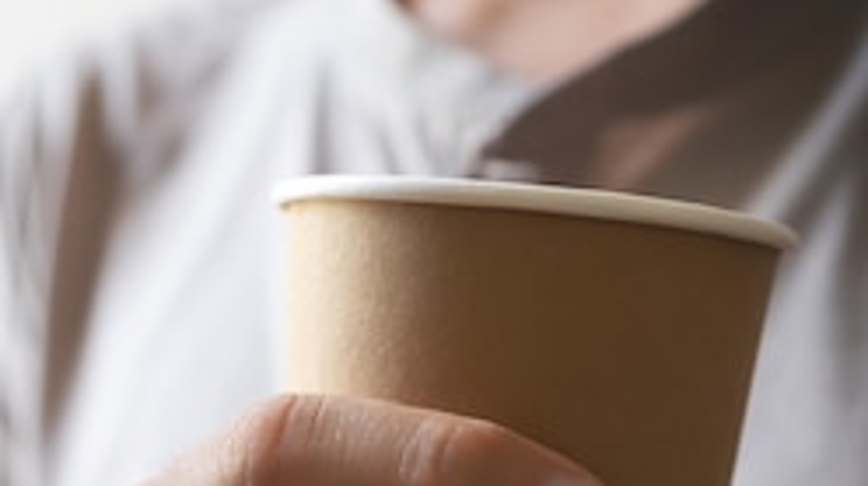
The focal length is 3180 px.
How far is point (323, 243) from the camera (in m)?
0.51
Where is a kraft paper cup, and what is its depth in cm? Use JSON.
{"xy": [551, 358], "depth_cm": 49.5}
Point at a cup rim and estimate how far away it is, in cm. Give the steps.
Position in the image: (537, 201)
Endpoints: (285, 180), (796, 236)
Apparent size = sqrt((796 - 285)^2 + (236 - 180)^2) = 514 px
Real size: about 7.9 cm
Distance from the camera = focal length * real size / apparent size = 3180 * 7.9 / 514 = 48.9 cm
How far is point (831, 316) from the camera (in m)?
0.68
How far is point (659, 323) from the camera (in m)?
0.50
